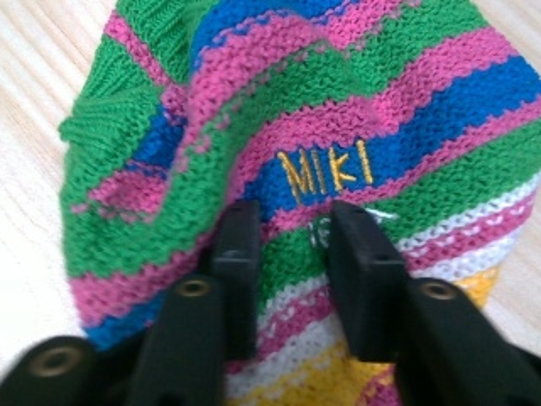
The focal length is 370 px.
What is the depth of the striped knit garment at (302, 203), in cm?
9.2
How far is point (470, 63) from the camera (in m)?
0.10
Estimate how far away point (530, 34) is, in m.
0.14
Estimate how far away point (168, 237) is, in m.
0.09
